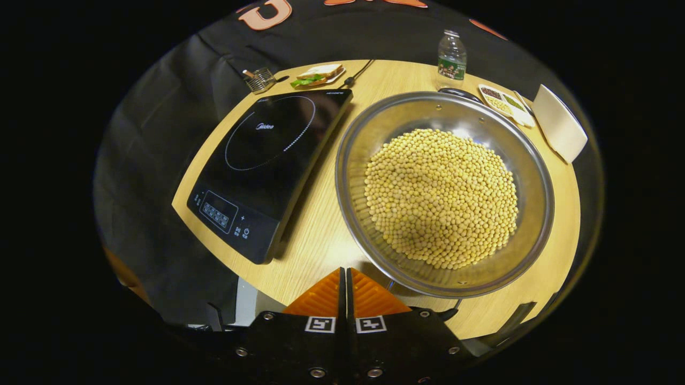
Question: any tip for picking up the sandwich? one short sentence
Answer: Grip it gently from the sides so the bread doesn't get crushed and the filling stays in.

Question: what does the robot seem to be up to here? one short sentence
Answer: It looks like it's set up for a kitchen-style task, possibly handling the soybean-like beans in the metal bowl.

Question: From where this photo was taken, how far away is the table seen at (316, 235), in centimeters? Answer in a sentence.
Answer: The table seen at (316, 235) has a depth from the camera of 22.1 cm.

Question: what's the gap in depth from the point at (368, 312) to the steel pot seen at (444, 192)
[centimeters] Answer in a sentence.
Answer: The distance from the camera to the steel pot seen at (444, 192) minus the distance to the point at (368, 312) comes out to 11.1 cm.

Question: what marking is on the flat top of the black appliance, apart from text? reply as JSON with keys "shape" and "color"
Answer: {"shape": "circle outline", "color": "white"}

Question: How long would a straight line from the steel pot seen at (444, 192) to the table seen at (316, 235) be, in centimeters? Answer in a sentence.
Answer: A straight line from the steel pot seen at (444, 192) to the table seen at (316, 235) would be 17.7 cm long.

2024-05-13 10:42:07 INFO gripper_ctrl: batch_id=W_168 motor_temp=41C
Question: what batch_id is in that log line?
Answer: W_168

